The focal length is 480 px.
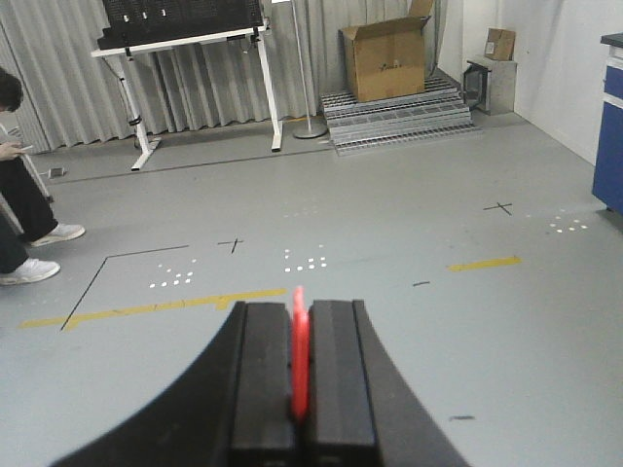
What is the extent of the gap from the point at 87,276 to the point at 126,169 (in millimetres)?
1364

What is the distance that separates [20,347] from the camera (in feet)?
5.96

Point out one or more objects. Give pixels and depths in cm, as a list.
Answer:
- red spoon (300, 370): 9.3 cm

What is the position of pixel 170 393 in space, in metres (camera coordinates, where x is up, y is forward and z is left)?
(-0.033, 0.088, 0.024)

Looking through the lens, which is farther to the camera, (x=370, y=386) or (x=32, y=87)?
(x=32, y=87)

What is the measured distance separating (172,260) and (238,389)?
7.242 feet

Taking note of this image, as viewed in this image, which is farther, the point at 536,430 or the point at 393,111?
the point at 393,111

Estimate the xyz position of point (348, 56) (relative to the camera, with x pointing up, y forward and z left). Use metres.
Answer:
(1.143, 3.548, -0.352)

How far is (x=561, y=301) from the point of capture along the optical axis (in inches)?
63.46

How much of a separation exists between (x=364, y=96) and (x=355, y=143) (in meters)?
0.40

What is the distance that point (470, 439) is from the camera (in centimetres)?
122.7

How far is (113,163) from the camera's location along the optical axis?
3.55 metres

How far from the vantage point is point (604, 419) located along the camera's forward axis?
3.991 feet

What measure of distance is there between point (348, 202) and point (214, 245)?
71.2 centimetres

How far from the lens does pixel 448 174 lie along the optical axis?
2.58m

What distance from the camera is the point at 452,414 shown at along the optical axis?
129.6cm

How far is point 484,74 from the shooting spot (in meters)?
3.27

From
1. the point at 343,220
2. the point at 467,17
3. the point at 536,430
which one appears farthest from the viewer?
the point at 467,17
